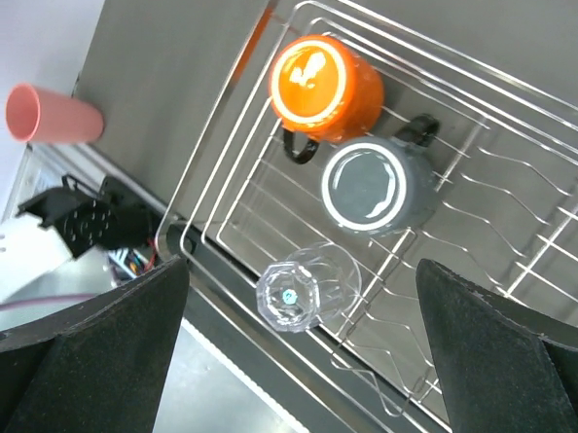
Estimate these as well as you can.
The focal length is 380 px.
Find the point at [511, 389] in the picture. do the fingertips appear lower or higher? Higher.
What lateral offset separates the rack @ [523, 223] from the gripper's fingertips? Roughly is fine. Right by 8 inches.
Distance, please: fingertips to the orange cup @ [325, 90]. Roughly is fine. 9 inches.
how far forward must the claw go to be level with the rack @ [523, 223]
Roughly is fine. 6 inches.
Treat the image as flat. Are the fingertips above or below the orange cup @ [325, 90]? Below.
